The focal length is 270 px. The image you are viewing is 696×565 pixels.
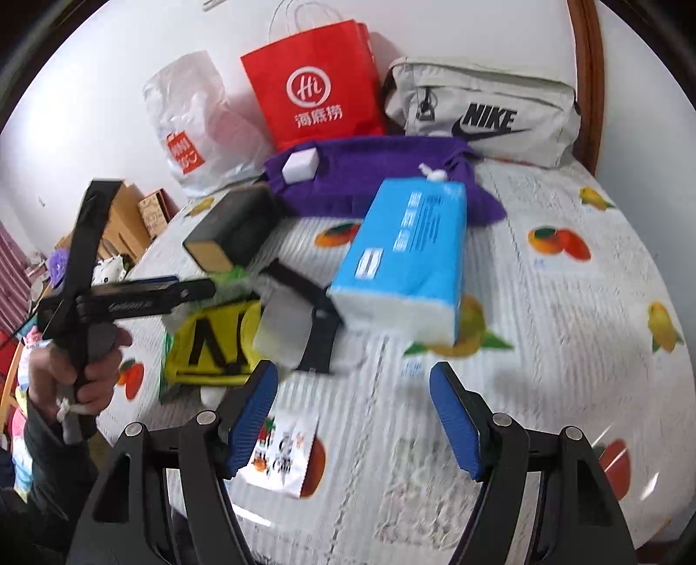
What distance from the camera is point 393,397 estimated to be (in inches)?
7.12

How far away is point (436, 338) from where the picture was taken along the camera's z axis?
0.191 meters

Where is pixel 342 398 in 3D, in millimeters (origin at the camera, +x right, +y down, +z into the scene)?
(-9, 76, 188)

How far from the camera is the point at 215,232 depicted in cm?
27.2

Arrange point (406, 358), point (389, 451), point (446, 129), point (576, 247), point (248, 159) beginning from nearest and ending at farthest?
point (389, 451) < point (406, 358) < point (576, 247) < point (446, 129) < point (248, 159)

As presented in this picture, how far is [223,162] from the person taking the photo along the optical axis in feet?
1.485

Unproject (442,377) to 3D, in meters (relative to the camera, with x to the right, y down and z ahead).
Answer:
(0.037, 0.034, 0.103)

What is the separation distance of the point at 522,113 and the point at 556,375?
399mm

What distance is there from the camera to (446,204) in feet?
0.701

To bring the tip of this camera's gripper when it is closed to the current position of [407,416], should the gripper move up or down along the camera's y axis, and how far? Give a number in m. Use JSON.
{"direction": "down", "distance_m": 0.047}

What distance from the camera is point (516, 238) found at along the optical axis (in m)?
0.250

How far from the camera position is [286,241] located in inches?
13.04

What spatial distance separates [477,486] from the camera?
0.125 metres

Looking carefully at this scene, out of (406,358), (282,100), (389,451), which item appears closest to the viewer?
(389,451)

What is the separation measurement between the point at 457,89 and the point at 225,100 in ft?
1.487

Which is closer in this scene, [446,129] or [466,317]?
[466,317]

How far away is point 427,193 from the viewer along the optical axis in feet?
0.746

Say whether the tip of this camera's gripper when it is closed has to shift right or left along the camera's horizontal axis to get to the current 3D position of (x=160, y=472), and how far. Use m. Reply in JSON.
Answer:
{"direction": "left", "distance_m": 0.065}

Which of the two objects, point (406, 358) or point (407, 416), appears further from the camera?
point (406, 358)

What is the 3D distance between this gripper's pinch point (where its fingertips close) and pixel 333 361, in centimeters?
8.2

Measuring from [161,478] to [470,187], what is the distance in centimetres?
34.4

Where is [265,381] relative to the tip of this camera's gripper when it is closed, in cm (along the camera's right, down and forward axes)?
(-3.7, -0.2, -2.8)

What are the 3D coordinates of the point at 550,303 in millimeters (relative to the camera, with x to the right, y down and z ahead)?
(177, 7, 194)

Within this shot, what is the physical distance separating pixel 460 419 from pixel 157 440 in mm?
103

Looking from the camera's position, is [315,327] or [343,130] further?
[343,130]

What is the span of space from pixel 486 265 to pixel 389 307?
125 mm

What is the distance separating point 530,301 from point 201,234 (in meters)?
0.359
